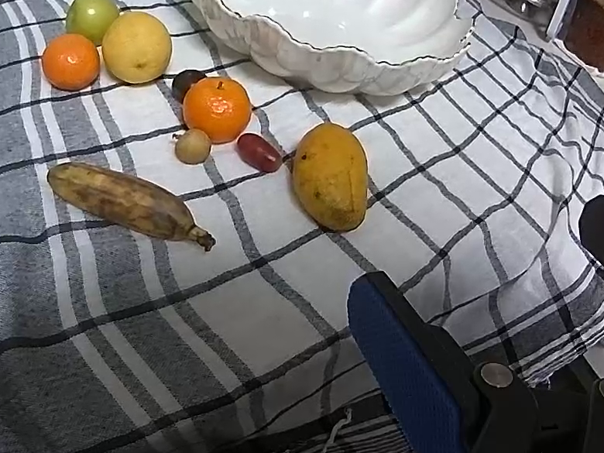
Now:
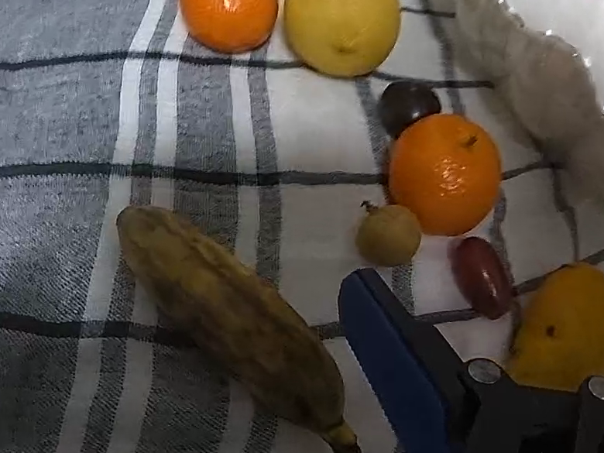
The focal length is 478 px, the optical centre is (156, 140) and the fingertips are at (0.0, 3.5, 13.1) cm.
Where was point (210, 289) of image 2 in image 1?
[103, 181]
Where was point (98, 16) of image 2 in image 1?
out of view
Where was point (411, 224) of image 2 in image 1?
[201, 135]
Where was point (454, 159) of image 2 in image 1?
[216, 96]
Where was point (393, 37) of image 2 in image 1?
[169, 51]
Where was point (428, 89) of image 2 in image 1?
[201, 73]
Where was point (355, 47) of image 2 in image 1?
[147, 62]
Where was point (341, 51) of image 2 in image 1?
[139, 66]
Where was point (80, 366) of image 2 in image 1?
[53, 251]
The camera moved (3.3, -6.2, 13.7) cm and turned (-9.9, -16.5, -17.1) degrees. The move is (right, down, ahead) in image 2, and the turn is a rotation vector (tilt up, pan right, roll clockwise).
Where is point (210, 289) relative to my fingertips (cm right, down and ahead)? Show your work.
Same point in image 1: (103, 181)
Lens distortion: small
Without the rotation = (103, 181) rotated by (9.9, 16.5, 17.1) degrees = (243, 102)
Disparity in y = 102 - 289 = -187 px
Pixels from centre = 102 - 140 = -38 px
Depth = (focal length * move down - pixels from centre * move ahead) / disparity = (478 * (-6.2) - (-38) * 13.7) / (-187) = (-2963.6 - (-520.6)) / (-187) = -2443 / (-187) = 13.1 cm
Right of the camera ~ 1.5 cm
Down from the camera ~ 4.2 cm
From the fingertips = (right, down, depth) - fingertips = (1.5, 4.2, 13.1) - (0.0, 3.5, 13.1) = (1.5, 0.7, 0.0) cm
If I closed now, would that point be between the fingertips? yes
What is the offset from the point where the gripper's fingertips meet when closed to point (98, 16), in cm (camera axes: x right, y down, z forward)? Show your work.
Same point in image 1: out of view, so can't triangulate
Depth by eye ~ 23.4 cm
Right of the camera ~ -2.9 cm
Down from the camera ~ -6.3 cm
From the fingertips = (right, down, depth) - fingertips = (-2.9, -6.3, 23.4) - (0.0, 3.5, 13.1) = (-2.9, -9.8, 10.3) cm
If I closed now, would that point be between the fingertips? no
